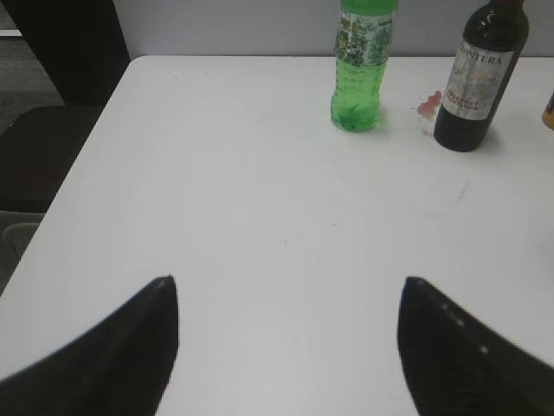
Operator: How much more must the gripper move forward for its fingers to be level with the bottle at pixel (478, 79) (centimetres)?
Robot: 33.9 cm
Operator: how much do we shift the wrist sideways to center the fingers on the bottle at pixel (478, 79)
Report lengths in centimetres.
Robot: 19.3 cm to the right
